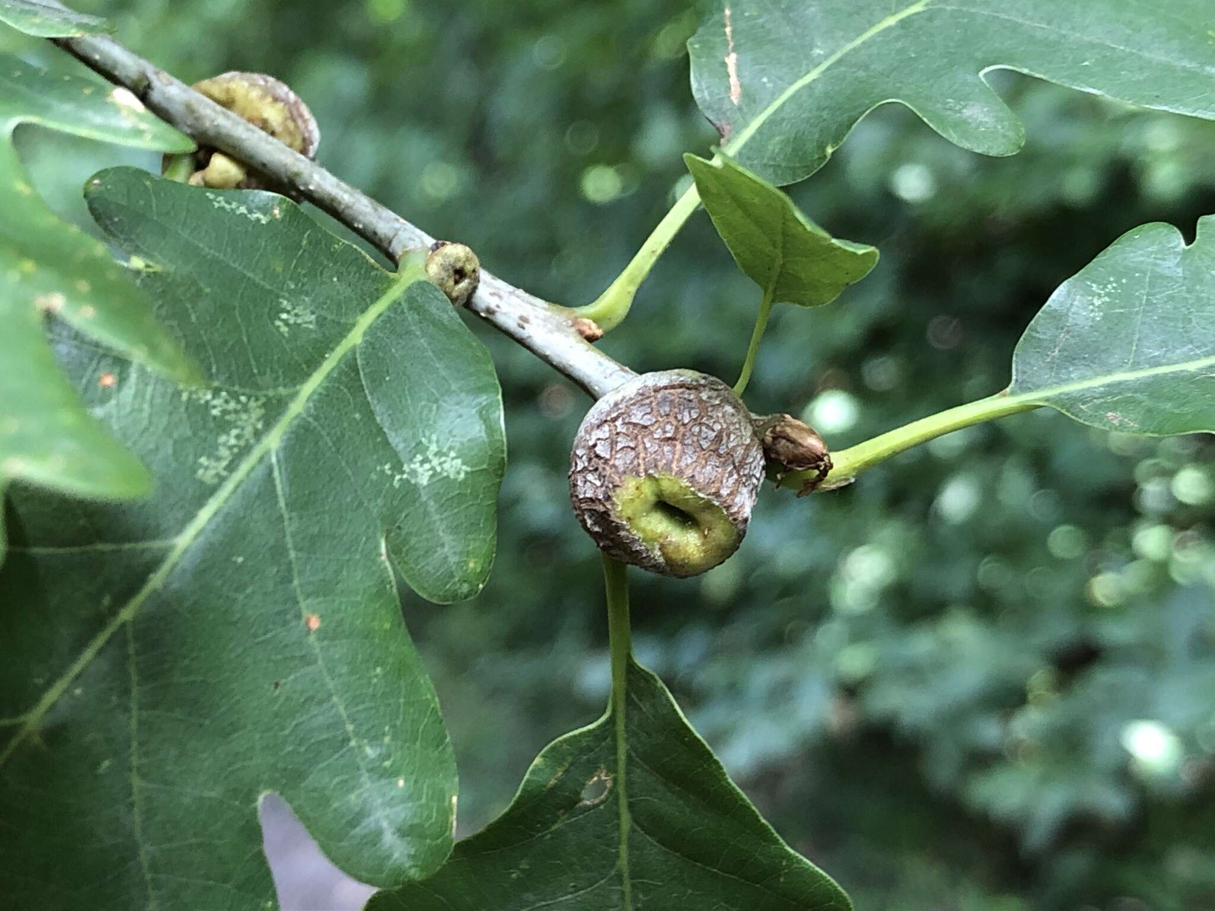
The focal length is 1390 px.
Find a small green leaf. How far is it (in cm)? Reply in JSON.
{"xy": [776, 237], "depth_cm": 12.4}
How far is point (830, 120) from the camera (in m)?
0.15
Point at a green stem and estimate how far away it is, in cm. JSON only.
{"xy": [912, 436], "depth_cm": 13.1}
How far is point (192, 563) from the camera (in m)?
0.12
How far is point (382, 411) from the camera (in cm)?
12.5
